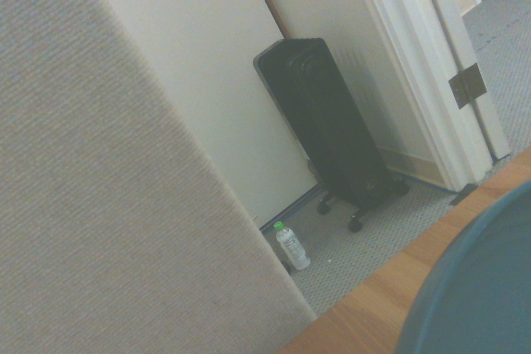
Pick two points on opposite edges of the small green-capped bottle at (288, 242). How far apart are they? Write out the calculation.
Physical span ≈ 19.4 cm
Opposite edges: (277, 222), (304, 268)
Apparent span = sqrt((304 - 277)^2 + (268 - 222)^2) = 53 px
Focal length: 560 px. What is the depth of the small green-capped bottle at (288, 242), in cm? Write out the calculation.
Distance from the camera = focal length * physical span / apparent span = 560 * 19.4 / 53 = 205.0 cm
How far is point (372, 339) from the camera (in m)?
0.47
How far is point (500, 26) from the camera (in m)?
2.71
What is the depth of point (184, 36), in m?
1.93
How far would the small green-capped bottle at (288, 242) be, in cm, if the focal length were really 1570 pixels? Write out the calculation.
Distance from the camera = focal length * physical span / apparent span = 1570 * 19.4 / 53 = 574.7 cm
